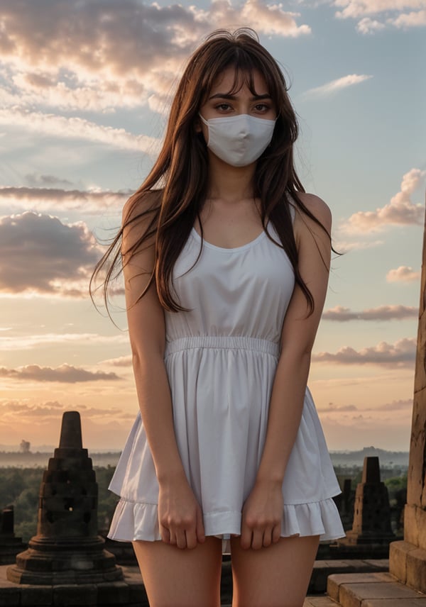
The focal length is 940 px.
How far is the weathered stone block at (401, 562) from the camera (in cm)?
659.8
